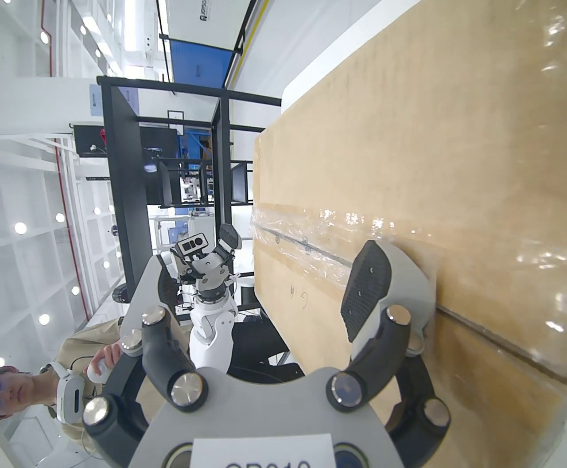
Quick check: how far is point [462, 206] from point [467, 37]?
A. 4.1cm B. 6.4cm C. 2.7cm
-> B. 6.4cm
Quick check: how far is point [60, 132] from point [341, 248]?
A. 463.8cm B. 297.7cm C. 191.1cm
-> A. 463.8cm
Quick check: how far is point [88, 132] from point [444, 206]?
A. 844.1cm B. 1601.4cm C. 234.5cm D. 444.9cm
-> D. 444.9cm
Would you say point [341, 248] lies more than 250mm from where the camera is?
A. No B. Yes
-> A. No
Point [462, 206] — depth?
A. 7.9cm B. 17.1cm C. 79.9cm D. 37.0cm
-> A. 7.9cm
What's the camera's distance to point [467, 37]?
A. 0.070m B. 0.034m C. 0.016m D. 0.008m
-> A. 0.070m
